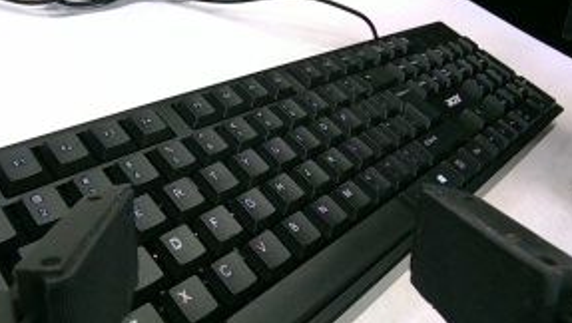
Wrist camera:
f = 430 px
Camera distance of point (240, 72), in centimeters?
27.6 cm
Which is the more distant of point (427, 258) and point (144, 90)?
point (144, 90)
farther from camera: point (190, 166) or point (280, 82)?
point (280, 82)
From where the camera stands, is point (499, 62) or point (565, 236) closer?
point (565, 236)
